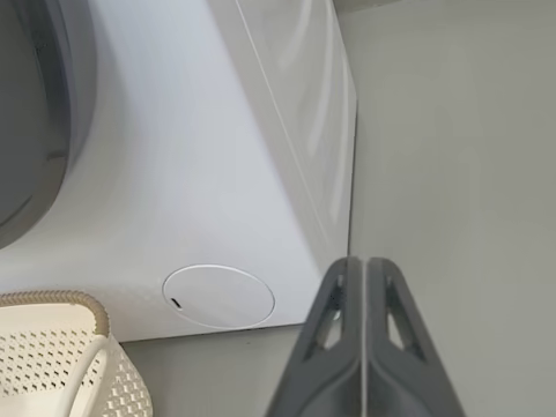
What's the depth to the point at (139, 365), in centimeters?
Roughly 59.1 centimeters
The point at (545, 374) is how far from the camera, in centimeters?
Roughly 43.3 centimeters
Give me the range from the camera to the point at (234, 214). Use centimeters.
Roughly 43.9 centimeters
